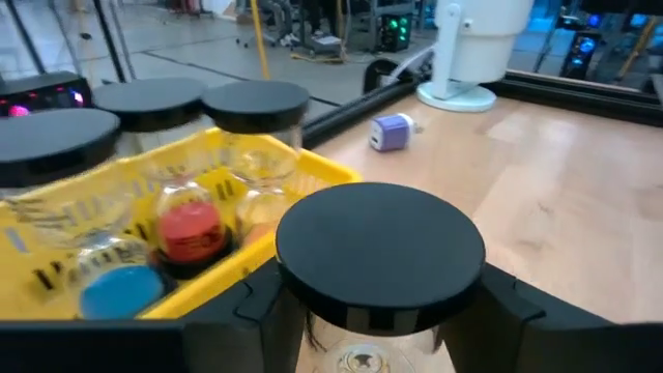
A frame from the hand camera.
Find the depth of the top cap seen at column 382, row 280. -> about 6.8 cm
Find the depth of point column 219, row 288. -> about 12.4 cm
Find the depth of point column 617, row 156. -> about 32.5 cm
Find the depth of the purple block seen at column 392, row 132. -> about 31.4 cm
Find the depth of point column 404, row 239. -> about 7.8 cm
